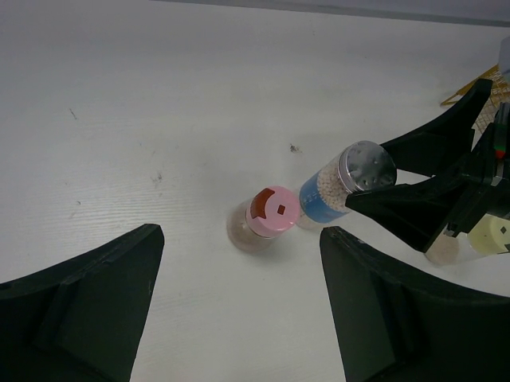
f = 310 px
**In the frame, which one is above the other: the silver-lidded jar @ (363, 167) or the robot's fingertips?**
the silver-lidded jar @ (363, 167)

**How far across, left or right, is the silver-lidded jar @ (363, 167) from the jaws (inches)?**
right by 4.3

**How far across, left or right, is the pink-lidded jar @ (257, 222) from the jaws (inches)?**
right by 0.4

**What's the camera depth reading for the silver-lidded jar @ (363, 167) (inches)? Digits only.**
11.4

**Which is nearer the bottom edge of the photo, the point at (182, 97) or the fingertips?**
the fingertips

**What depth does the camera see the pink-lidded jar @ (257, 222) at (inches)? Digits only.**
11.8

